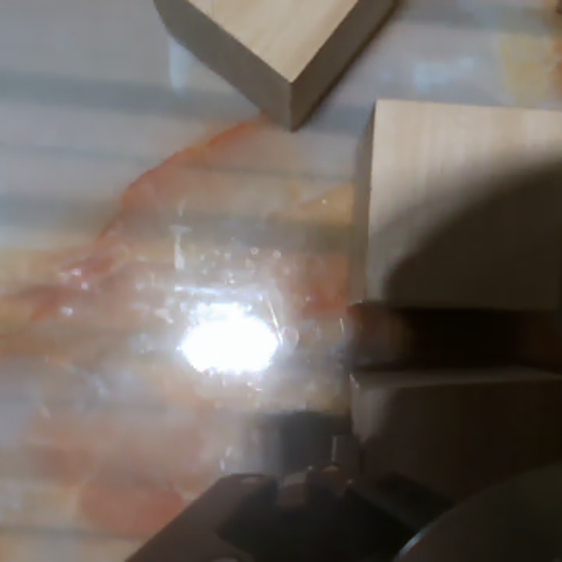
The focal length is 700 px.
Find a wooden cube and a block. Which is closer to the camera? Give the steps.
Wooden cube: pixel (458, 428), depth ≈ 18.4 cm
Block: pixel (461, 181), depth ≈ 21.1 cm
Depths: 18.4 < 21.1
Closer to the camera: wooden cube
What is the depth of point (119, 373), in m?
0.258
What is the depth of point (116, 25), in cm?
26.6
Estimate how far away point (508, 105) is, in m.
0.273
